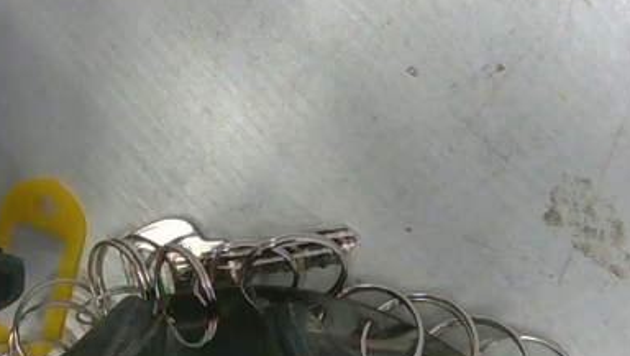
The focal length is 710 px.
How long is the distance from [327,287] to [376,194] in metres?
0.023

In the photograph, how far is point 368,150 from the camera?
0.146m

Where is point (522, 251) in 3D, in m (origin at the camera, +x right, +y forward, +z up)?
(0.040, 0.145, -0.015)

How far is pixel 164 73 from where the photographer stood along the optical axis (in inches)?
5.90

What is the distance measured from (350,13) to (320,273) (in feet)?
0.174

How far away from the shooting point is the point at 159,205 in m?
0.158

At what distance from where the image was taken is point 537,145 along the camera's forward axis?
0.140m

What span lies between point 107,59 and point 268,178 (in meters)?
0.043

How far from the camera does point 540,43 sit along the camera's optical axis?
136 mm

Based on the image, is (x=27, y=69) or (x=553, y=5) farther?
(x=27, y=69)

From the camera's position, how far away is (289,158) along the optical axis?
5.88 inches

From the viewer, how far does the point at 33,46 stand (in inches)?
6.06

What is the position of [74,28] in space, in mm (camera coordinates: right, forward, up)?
(-52, 151, 32)

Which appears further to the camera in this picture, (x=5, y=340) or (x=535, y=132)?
(x=5, y=340)

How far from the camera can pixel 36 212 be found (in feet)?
0.537

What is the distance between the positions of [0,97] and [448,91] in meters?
0.099

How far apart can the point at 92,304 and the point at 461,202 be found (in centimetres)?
8.9

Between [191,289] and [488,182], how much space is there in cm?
6.7

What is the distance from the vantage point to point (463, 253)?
5.81 inches

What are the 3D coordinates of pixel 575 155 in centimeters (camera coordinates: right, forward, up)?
(4.8, 13.9, 0.4)
